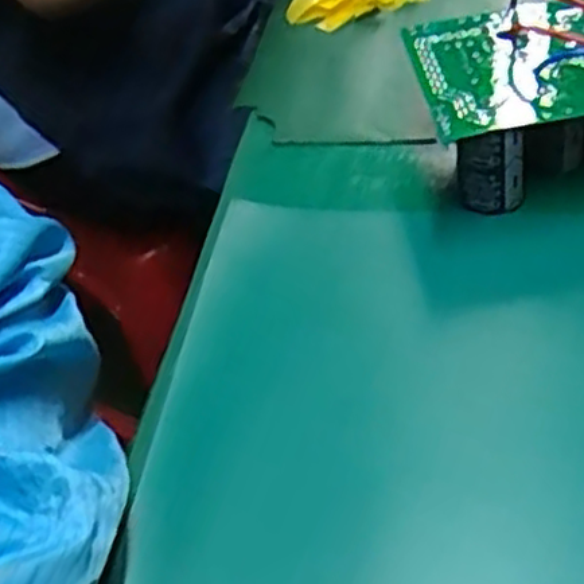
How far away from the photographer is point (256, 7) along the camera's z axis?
0.84 meters

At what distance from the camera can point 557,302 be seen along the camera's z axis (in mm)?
416

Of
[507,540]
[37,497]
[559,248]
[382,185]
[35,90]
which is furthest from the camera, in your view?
[35,90]

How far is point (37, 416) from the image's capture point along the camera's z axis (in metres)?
0.35

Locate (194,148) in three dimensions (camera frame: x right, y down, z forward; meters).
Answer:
(-0.086, -0.127, 0.800)

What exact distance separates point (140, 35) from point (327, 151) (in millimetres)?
333

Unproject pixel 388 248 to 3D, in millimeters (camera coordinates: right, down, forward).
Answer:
(49, -22, 455)

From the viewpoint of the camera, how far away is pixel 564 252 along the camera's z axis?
1.439ft

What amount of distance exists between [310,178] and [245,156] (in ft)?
0.15

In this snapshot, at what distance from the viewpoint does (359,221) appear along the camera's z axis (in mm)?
462

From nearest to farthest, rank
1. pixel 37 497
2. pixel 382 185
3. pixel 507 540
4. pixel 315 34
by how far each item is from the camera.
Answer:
pixel 37 497
pixel 507 540
pixel 382 185
pixel 315 34

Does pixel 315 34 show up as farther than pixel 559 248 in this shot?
Yes

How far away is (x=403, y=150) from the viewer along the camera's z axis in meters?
0.50

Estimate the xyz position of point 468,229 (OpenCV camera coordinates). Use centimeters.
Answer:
(9.1, -3.2, 45.7)

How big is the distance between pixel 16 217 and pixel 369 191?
0.635ft

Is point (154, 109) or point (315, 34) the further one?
point (154, 109)

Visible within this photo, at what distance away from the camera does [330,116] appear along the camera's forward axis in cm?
52.9

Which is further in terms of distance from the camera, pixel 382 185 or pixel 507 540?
pixel 382 185

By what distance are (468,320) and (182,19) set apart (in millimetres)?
461

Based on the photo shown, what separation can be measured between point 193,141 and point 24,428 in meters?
0.50

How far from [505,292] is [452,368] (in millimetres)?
47

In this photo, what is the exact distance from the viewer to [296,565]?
1.193 ft

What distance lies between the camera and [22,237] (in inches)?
14.51
